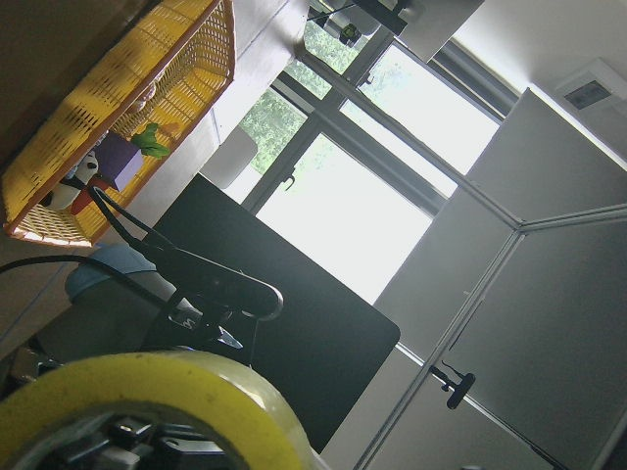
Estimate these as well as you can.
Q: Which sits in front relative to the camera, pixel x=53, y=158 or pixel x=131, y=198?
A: pixel x=53, y=158
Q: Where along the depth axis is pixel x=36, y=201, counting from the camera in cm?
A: 50.0 centimetres
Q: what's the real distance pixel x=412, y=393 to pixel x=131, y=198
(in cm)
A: 98.4 centimetres
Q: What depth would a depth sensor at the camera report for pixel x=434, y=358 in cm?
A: 137.5 centimetres
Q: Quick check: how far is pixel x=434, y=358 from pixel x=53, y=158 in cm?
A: 117.4 centimetres
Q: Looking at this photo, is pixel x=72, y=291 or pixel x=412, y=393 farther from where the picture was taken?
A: pixel x=412, y=393
